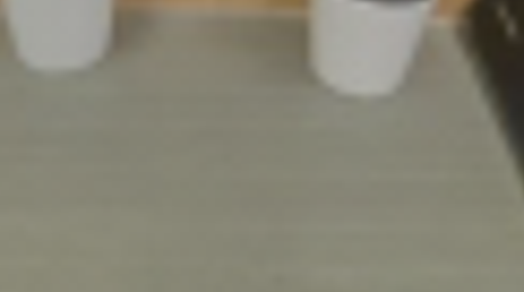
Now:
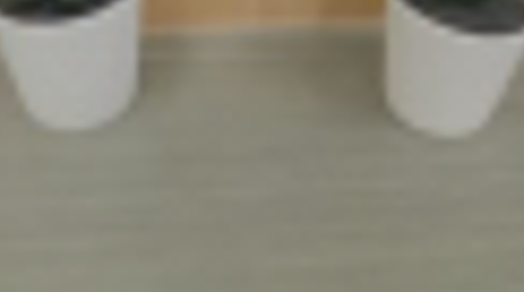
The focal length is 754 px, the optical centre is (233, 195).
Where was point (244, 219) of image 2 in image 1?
[182, 142]
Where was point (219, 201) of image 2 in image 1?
[164, 129]
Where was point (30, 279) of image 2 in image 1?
[5, 172]
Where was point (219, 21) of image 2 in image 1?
[182, 3]
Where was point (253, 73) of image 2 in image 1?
[206, 42]
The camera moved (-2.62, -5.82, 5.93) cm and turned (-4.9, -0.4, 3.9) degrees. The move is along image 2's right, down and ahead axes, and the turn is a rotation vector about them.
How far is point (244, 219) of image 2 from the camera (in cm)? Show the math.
In image 1: (182, 142)
Lens distortion: small
Corrected for the turn = (182, 142) rotated by (4.9, 0.4, -3.9) degrees = (181, 80)
Disparity in y = 80 - 219 = -139 px
Pixels from centre = 80 - 195 = -115 px
Depth = (focal length * move down - pixels from centre * move ahead) / disparity = (754 * (-5.82) - (-115) * 5.93) / (-139) = (-4388.28 - (-681.95)) / (-139) = -3706.33 / (-139) = 26.7 cm
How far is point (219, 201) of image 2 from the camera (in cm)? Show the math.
In image 1: (164, 129)
Lens distortion: small
Corrected for the turn = (164, 129) rotated by (4.9, 0.4, -3.9) degrees = (162, 68)
Disparity in y = 68 - 201 = -133 px
Pixels from centre = 68 - 195 = -127 px
Depth = (focal length * move down - pixels from centre * move ahead) / disparity = (754 * (-5.82) - (-127) * 5.93) / (-133) = (-4388.28 - (-753.11)) / (-133) = -3635.17 / (-133) = 27.3 cm
